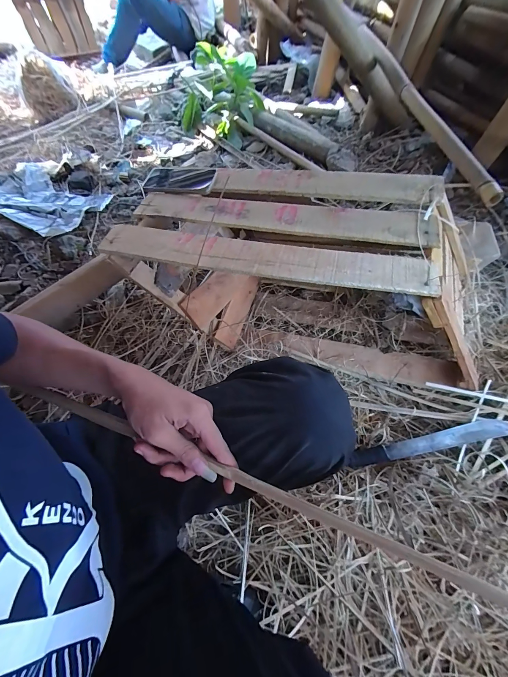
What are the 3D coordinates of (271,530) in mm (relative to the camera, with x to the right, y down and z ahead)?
(34, 381, 552)

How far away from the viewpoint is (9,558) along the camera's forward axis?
188mm

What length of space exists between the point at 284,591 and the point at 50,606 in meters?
0.435

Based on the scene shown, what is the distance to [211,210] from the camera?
57.7cm

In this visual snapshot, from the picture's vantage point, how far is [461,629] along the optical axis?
41.9 cm

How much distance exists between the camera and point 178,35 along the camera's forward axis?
1549 mm

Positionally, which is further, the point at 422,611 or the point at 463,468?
the point at 463,468

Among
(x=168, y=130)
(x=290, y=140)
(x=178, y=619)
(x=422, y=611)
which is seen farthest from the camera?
(x=168, y=130)

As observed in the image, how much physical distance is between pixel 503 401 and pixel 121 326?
3.100 feet

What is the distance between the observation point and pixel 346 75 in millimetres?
1344

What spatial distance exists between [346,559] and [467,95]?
1.576m

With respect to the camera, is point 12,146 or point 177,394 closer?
point 177,394

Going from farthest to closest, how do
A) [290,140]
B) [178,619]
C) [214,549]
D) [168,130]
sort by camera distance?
1. [168,130]
2. [290,140]
3. [214,549]
4. [178,619]

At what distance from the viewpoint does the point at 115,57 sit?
4.944 ft

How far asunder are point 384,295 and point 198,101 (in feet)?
3.998

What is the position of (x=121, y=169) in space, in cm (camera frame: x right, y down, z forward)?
(-54.9, -70.0, 115.7)

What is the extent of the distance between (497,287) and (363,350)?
1.563 ft

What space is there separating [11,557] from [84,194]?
1.284 m

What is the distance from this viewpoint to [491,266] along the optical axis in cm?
85.0

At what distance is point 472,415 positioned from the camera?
604 millimetres

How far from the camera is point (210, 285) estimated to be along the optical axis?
2.216 ft

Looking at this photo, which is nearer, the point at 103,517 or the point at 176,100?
the point at 103,517

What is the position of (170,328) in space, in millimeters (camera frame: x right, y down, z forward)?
(-231, -27, 770)
